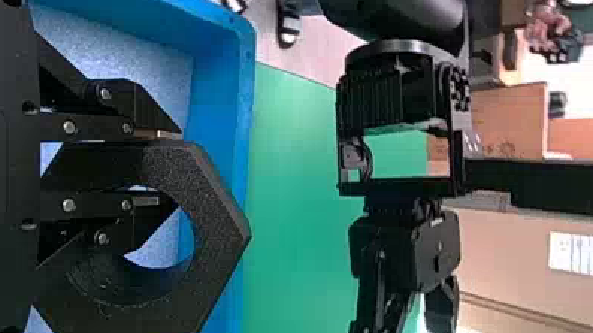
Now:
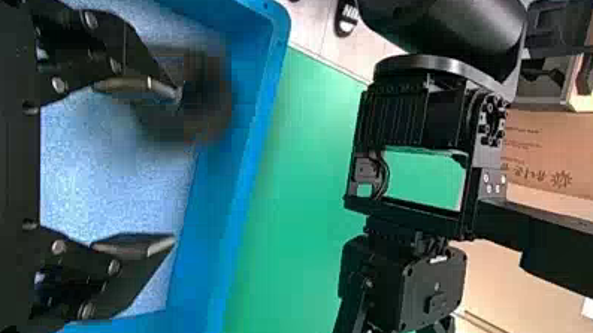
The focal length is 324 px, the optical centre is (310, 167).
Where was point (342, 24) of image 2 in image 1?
[284, 36]
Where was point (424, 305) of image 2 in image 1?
[434, 264]
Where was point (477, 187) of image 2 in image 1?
[460, 148]
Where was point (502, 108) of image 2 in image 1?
[465, 76]
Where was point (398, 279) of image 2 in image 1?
[408, 245]
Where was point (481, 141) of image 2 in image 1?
[455, 106]
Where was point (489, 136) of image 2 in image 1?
[460, 102]
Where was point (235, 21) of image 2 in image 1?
[200, 39]
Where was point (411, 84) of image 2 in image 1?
[383, 68]
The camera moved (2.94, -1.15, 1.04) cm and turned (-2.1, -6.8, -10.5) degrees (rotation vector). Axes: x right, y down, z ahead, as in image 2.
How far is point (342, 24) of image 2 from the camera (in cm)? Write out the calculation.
Match in image 1: (284, 36)
Lens distortion: small
Corrected for the turn = (284, 36) rotated by (2.1, 6.8, 10.5) degrees = (348, 23)
Disparity in x = 348 - 342 = 6 px, too small to triangulate
Estimated depth: about 152.3 cm
